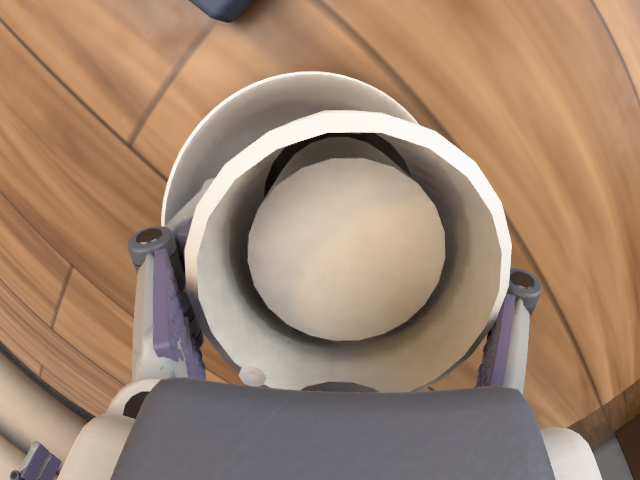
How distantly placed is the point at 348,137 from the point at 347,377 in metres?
0.10

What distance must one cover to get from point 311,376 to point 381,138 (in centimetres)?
11.0

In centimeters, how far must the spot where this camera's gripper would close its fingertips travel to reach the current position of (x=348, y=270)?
3.5

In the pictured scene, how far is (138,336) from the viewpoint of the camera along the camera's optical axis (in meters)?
0.06

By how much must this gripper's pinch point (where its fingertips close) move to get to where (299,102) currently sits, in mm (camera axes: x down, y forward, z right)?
(-64, 15, -18)

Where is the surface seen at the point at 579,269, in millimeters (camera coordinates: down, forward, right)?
(24, 209, 207)

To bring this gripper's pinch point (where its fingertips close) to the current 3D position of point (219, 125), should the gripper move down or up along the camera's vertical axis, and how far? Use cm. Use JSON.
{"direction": "up", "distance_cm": 4.7}

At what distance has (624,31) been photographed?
0.388ft

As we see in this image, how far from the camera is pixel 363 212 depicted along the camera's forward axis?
0.303 feet

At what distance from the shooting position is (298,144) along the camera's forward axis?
153 millimetres

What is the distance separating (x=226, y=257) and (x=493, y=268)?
78mm

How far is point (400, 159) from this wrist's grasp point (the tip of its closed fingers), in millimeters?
54

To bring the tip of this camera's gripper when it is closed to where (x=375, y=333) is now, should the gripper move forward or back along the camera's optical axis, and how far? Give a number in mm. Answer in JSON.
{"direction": "back", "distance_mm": 26}

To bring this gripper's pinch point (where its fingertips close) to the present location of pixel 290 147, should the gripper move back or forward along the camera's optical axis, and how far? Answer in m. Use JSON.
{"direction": "forward", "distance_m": 0.022}

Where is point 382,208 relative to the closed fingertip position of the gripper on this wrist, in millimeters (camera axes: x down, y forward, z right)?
(-8, -41, 9)

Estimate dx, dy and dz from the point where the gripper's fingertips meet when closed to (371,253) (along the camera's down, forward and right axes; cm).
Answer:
(0.4, -3.6, 0.6)

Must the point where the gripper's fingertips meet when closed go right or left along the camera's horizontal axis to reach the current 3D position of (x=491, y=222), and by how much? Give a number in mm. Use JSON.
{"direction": "right", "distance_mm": 32}

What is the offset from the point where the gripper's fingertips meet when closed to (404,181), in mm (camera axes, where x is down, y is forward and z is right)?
(-16, -44, 15)

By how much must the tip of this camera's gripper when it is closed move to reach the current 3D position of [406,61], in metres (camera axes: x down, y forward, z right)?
(-0.093, 0.021, 0.037)

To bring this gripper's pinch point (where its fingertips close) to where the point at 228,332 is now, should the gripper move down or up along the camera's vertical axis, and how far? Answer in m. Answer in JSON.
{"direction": "down", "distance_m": 0.027}
